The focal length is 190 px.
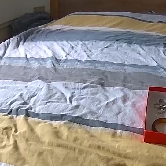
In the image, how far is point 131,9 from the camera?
1.864 m

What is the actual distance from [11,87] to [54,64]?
245 millimetres

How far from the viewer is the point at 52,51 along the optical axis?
1.070m

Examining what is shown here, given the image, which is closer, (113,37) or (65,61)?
(65,61)

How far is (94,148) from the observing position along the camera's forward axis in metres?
0.405

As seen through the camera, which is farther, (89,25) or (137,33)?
(89,25)

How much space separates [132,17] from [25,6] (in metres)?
1.441

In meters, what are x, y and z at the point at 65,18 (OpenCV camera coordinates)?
(-0.198, -0.623, 1.769)

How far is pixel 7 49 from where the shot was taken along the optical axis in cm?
121.2

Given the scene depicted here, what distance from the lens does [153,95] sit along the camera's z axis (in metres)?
0.556

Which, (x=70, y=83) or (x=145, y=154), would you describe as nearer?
(x=145, y=154)

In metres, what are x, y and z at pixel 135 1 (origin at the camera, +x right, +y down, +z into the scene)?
(0.491, -0.883, 1.821)

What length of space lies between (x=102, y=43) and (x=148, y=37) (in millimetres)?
387

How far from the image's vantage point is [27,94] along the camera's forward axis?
64.6 centimetres

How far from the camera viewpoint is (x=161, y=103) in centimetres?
52.5

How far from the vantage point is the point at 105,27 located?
154.6cm

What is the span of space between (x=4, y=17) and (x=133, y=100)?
2.029 m
